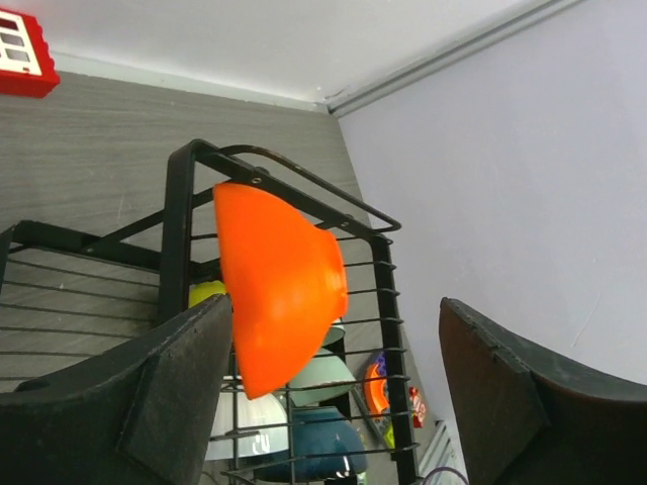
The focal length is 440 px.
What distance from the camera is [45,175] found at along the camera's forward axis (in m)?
0.40

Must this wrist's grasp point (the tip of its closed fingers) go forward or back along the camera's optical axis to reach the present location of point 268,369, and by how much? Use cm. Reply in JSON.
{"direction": "forward", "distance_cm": 5.0}

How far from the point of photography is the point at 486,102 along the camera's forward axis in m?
0.80

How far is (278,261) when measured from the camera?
197mm

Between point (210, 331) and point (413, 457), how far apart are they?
9.90 inches

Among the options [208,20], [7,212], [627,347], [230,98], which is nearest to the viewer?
[7,212]

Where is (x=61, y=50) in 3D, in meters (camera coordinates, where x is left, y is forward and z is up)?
(0.262, 0.444, 0.193)

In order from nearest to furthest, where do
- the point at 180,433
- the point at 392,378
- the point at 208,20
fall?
the point at 180,433
the point at 392,378
the point at 208,20

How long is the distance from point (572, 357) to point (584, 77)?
499 millimetres

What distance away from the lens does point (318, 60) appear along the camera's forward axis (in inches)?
26.98

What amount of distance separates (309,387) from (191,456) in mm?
376

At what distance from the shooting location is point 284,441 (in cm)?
38.9

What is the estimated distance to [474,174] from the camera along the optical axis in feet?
2.71

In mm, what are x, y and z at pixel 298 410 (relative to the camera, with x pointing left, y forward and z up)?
(26, 473, -182)

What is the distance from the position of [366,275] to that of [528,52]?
19.39 inches

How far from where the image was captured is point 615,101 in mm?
696

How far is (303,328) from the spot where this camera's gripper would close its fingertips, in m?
0.06

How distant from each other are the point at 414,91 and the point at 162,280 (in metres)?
0.77

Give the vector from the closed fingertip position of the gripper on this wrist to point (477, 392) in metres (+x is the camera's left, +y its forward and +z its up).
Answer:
(-0.033, -0.048, -0.017)

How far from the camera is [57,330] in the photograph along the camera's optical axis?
0.37 meters

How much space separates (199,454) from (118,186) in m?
0.41

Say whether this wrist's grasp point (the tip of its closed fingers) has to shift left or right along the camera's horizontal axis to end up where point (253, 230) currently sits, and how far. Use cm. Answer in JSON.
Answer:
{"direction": "left", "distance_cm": 3.5}

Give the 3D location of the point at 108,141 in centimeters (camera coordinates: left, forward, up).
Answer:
(22.4, 46.3, 10.5)

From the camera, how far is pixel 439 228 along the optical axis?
0.88m

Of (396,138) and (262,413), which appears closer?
(262,413)

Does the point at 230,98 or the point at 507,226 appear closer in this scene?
the point at 230,98

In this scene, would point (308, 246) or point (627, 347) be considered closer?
point (308, 246)
